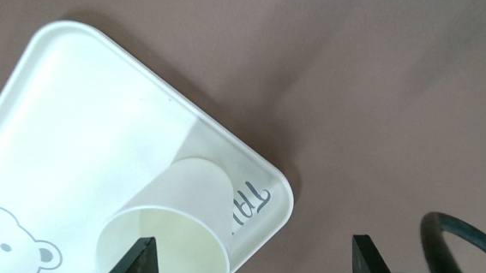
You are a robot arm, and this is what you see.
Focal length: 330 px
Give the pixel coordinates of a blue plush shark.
can't see any blue plush shark
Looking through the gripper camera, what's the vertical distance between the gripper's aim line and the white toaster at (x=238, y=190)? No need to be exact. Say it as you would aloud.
not in this picture
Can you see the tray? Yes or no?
yes
